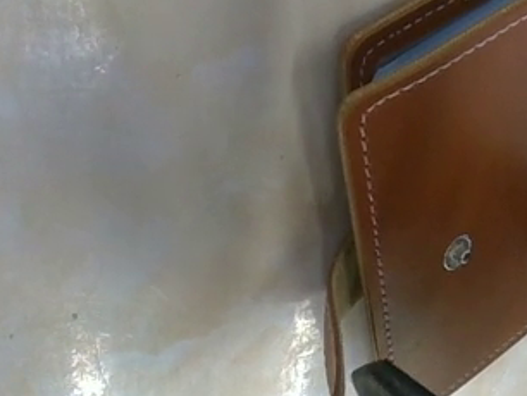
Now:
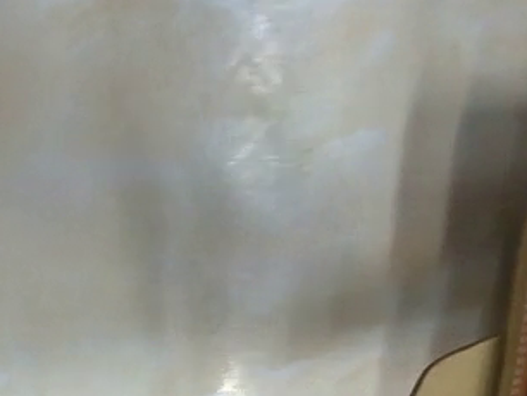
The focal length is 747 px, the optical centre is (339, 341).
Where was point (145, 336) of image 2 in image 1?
out of view
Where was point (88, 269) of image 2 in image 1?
out of view
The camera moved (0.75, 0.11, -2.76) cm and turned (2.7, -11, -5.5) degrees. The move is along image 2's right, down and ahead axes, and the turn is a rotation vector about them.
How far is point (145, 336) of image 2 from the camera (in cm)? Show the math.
In image 1: out of view, so can't triangulate
Depth ≈ 16.2 cm
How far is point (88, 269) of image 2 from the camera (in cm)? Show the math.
In image 1: out of view, so can't triangulate
Depth ≈ 14.7 cm
